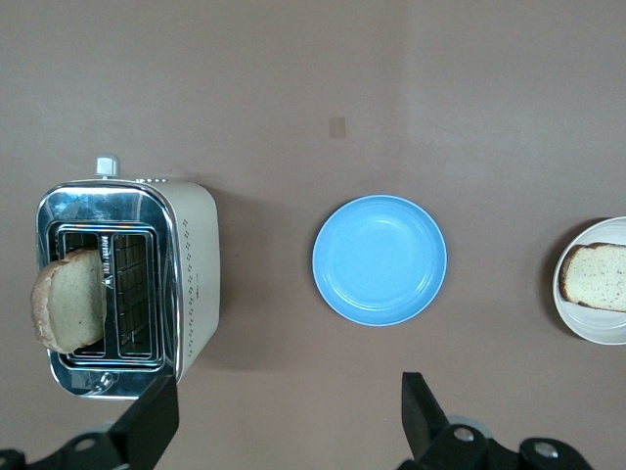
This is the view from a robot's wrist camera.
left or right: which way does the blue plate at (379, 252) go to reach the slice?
left
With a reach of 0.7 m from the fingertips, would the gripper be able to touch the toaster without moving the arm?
yes
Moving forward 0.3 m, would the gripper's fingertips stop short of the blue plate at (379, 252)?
yes
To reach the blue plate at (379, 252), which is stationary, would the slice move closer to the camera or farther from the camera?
farther
